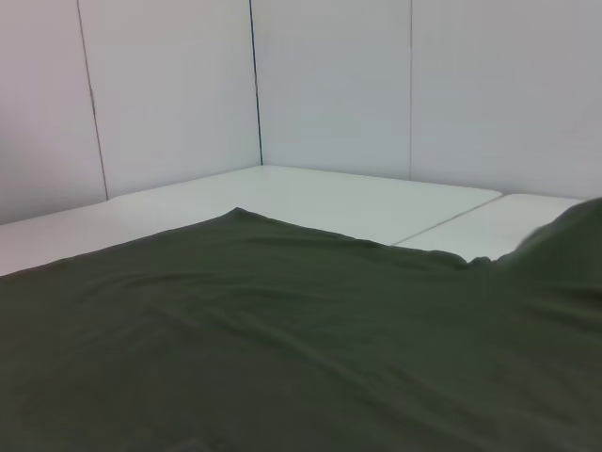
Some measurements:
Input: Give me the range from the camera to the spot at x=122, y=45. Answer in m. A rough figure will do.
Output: 1.02 meters.
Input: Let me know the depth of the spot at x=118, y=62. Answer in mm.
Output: 1022 millimeters.
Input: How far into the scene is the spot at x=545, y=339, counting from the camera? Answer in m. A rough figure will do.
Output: 0.46 meters.
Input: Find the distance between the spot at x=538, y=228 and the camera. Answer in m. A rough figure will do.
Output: 0.75 meters.
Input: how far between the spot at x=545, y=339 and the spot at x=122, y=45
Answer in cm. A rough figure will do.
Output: 86 centimeters.
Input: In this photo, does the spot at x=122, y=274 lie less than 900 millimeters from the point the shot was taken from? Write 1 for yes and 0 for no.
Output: 1
